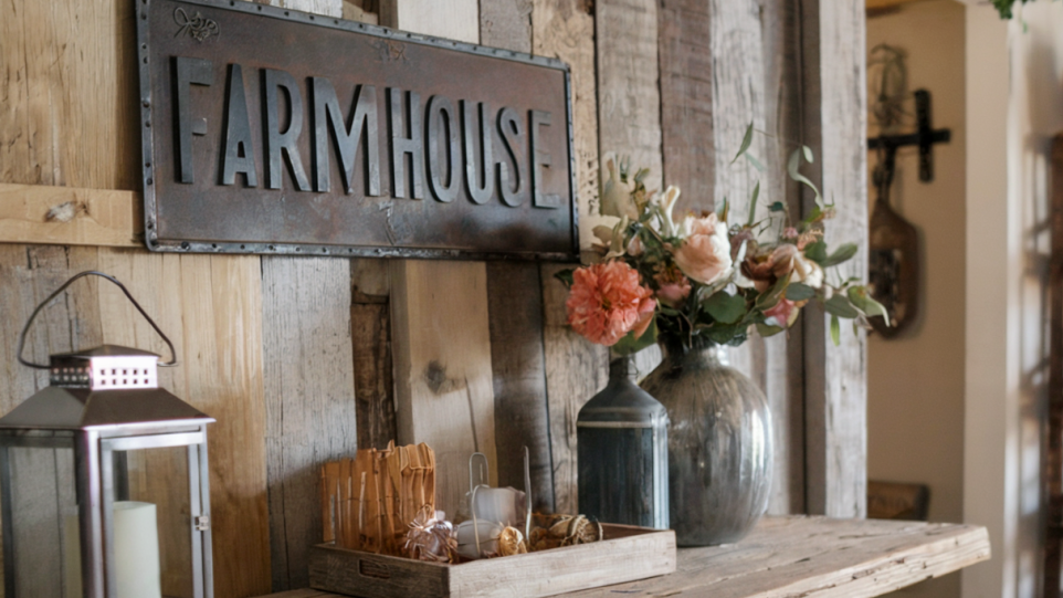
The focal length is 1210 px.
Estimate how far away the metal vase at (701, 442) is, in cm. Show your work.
Endpoints: (692, 341), (735, 541)
True size: about 31.4 cm
Size in pixels = sqrt((735 - 692)^2 + (541 - 341)^2) = 205 px
Depth = focal length * true size / size in pixels = 1210 * 31.4 / 205 = 185.3 cm
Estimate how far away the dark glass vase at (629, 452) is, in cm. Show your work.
Endpoints: (625, 354), (624, 524)
True size: about 24.8 cm
Size in pixels = sqrt((625 - 624)^2 + (524 - 354)^2) = 170 px
Depth = focal length * true size / size in pixels = 1210 * 24.8 / 170 = 176.5 cm
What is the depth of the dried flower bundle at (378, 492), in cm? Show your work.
Endpoints: (322, 499), (435, 499)
True size: about 14.4 cm
Size in pixels = 435 - 322 = 113 px
Depth = focal length * true size / size in pixels = 1210 * 14.4 / 113 = 154.2 cm
